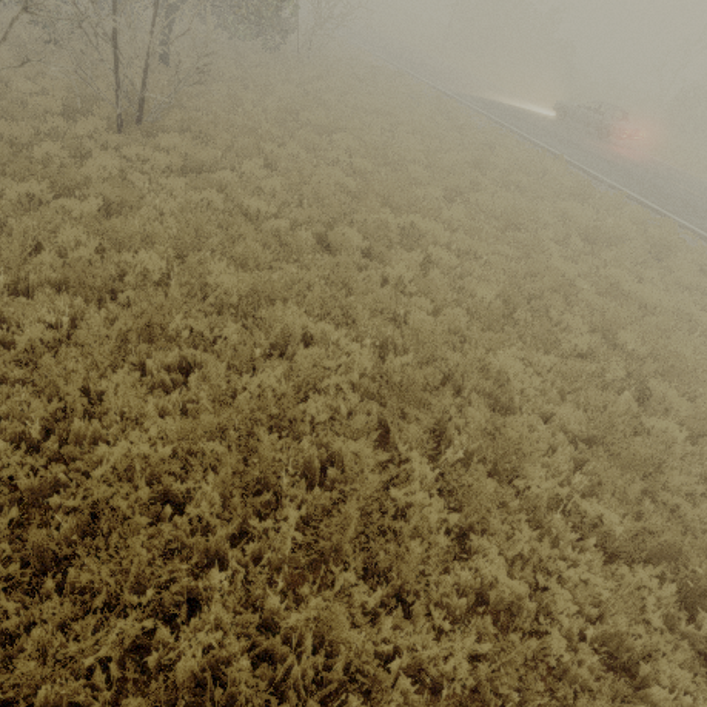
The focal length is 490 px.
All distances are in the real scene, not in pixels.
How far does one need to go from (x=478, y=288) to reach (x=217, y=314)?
4328 millimetres

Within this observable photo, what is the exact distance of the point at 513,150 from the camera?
17640mm

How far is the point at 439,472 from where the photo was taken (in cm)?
585

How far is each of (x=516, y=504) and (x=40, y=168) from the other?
839 cm

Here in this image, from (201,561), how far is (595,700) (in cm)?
335

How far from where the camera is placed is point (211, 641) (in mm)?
3613

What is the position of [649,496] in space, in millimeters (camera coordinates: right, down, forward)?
(3525, 1675, 6281)

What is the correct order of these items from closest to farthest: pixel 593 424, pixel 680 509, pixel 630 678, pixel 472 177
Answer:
pixel 630 678 < pixel 680 509 < pixel 593 424 < pixel 472 177

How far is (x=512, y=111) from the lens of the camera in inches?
932

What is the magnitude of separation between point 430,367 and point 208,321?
3.03 metres

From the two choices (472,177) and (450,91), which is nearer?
(472,177)

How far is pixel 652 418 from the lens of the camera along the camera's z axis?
679 centimetres

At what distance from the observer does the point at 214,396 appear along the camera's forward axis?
18.3 feet

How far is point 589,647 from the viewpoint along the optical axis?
453 centimetres

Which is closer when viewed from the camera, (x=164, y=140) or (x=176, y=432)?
(x=176, y=432)

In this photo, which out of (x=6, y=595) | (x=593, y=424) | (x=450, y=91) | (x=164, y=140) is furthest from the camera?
(x=450, y=91)

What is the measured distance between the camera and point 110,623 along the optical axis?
3.58 m

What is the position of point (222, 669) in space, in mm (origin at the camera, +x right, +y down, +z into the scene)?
(-906, 2135, 3560)

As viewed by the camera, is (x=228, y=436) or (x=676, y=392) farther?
(x=676, y=392)

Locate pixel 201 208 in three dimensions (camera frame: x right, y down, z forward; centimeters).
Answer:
(-279, -266, 866)

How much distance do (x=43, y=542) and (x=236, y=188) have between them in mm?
6838

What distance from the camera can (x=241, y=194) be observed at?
8.91 metres
